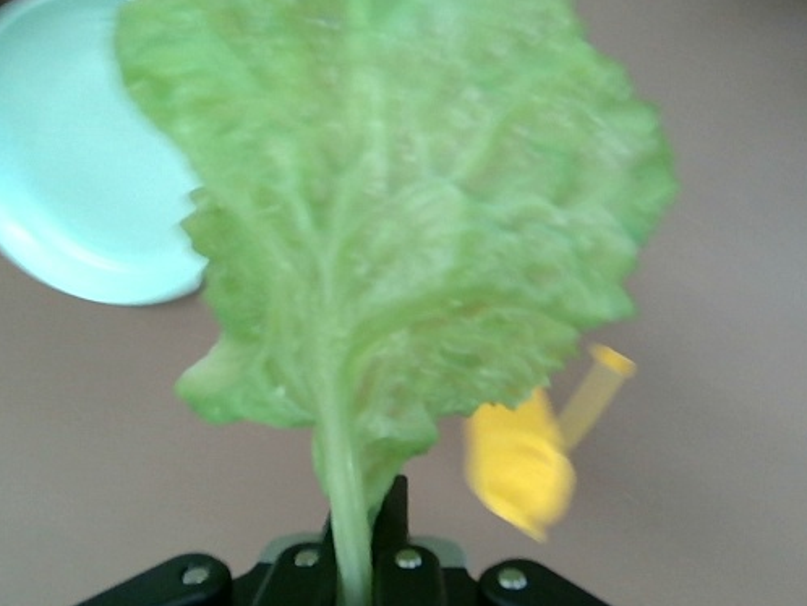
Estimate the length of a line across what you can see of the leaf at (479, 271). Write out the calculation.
Actual size ≈ 14.5 cm
Opposite edges: (217, 319), (645, 241)
Apparent size = sqrt((645 - 217)^2 + (319 - 241)^2) = 435 px
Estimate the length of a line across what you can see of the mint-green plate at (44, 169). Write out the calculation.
Actual size ≈ 19.9 cm
Opposite edges: (11, 2), (119, 306)
Apparent size = sqrt((119 - 11)^2 + (306 - 2)^2) = 323 px
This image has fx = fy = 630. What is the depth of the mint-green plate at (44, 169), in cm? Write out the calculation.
Depth = focal length * actual size / apparent size = 630 * 19.9 / 323 = 38.8 cm
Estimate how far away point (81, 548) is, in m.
0.507
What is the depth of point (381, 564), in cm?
11.6
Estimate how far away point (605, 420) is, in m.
0.459
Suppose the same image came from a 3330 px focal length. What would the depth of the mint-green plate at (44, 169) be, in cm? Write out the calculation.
Depth = focal length * actual size / apparent size = 3330 * 19.9 / 323 = 205.2 cm
